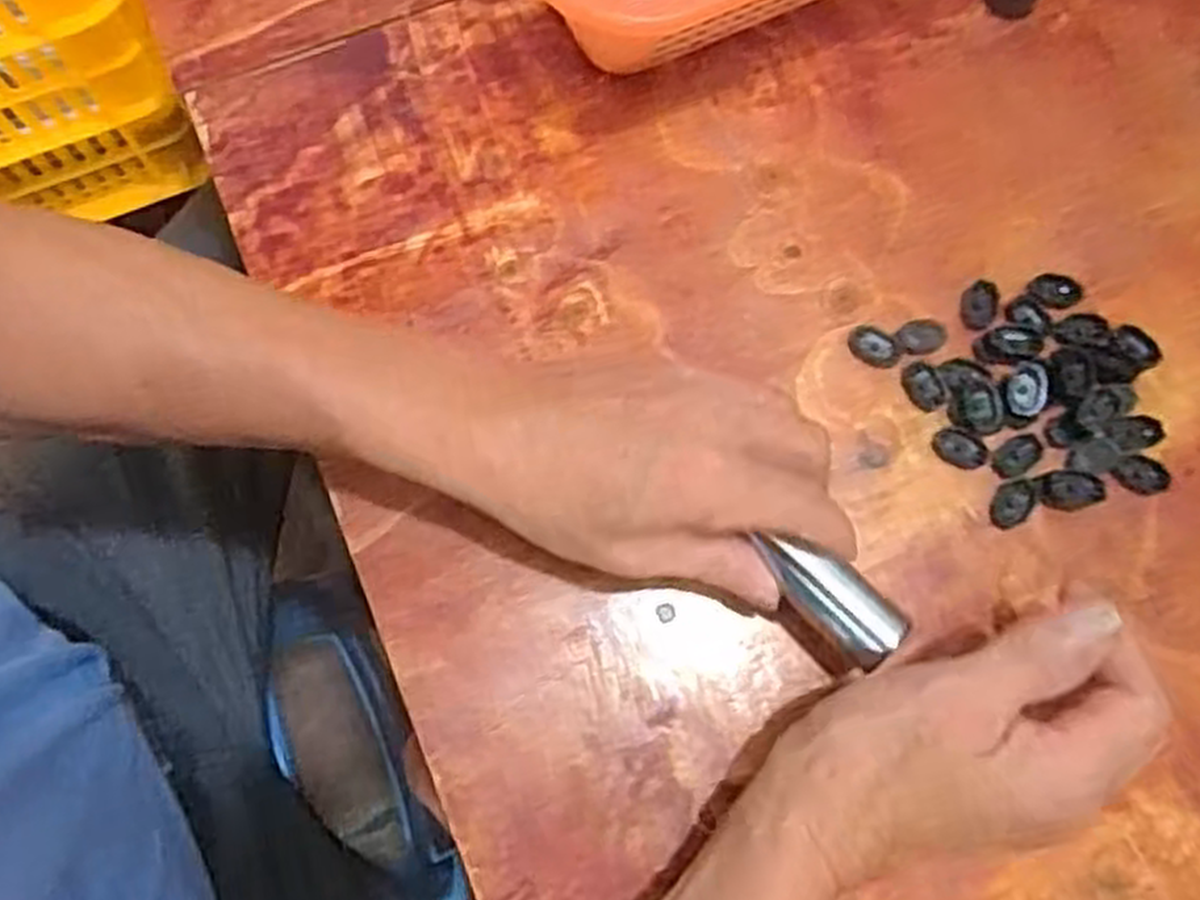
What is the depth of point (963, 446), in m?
0.417
